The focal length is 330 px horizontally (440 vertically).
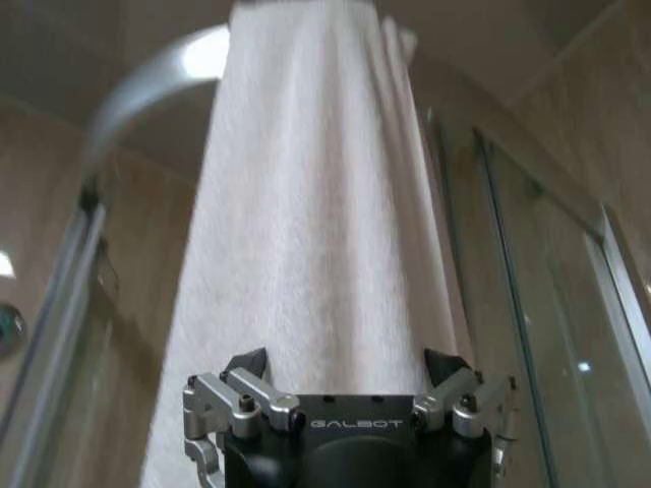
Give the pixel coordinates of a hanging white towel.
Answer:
[316, 225]

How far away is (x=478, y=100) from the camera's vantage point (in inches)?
18.19

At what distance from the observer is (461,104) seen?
45.4cm
